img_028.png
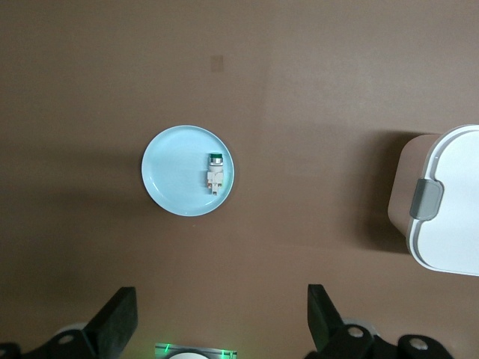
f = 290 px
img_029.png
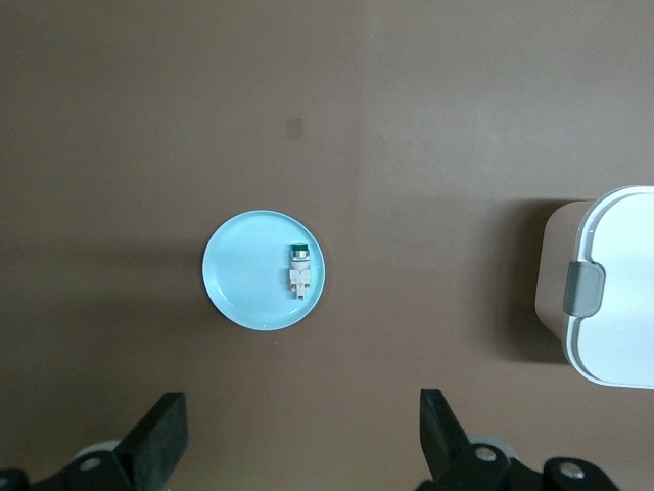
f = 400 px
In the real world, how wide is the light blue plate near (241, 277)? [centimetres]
around 18.6 cm

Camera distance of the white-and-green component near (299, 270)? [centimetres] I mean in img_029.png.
around 58.0 cm

